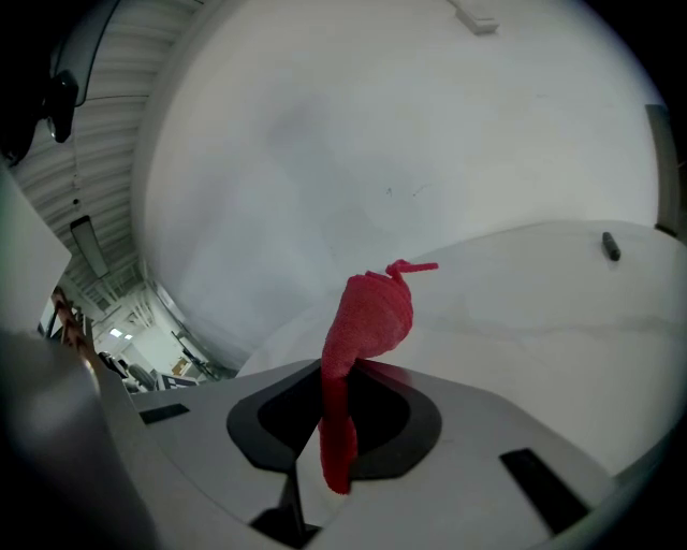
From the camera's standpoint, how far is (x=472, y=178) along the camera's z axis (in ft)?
0.998

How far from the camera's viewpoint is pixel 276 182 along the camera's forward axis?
45.8 centimetres

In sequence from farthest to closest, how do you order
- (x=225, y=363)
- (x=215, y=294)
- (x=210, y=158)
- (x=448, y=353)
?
(x=225, y=363)
(x=215, y=294)
(x=210, y=158)
(x=448, y=353)

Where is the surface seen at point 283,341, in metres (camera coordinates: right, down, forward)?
(-0.184, 0.204, 0.478)

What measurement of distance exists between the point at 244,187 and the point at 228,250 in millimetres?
329

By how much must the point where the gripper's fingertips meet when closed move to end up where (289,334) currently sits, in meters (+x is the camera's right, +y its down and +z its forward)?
(-0.165, 0.135, 0.391)

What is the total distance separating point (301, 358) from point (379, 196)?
46.7cm

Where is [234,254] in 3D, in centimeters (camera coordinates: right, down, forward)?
(-50.1, -10.7, 67.2)

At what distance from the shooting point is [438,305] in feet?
0.905

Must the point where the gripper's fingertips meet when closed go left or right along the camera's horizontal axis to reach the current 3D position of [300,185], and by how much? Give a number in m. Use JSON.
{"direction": "left", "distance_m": 0.121}

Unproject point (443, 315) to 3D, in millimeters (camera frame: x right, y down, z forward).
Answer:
(177, 67, 252)

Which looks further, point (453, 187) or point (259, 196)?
point (259, 196)

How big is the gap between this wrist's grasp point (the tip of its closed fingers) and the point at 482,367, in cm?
19.8

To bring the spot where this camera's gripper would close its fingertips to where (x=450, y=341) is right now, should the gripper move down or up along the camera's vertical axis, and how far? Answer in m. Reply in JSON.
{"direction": "down", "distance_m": 0.043}

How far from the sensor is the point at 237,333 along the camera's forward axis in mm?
1120

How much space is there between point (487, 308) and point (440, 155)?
36.4 centimetres

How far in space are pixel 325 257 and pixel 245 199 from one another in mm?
375

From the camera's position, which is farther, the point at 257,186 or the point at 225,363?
the point at 225,363

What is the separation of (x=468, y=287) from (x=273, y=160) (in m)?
0.619

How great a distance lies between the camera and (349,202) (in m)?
0.439

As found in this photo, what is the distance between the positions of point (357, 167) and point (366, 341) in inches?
17.37

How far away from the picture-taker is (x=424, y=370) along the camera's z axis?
19.6 cm

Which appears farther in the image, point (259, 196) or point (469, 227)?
point (259, 196)

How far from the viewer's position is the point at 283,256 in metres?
0.600

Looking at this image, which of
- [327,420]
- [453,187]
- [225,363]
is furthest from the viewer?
[225,363]

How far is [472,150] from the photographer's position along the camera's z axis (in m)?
0.270

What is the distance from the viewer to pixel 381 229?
1.486ft
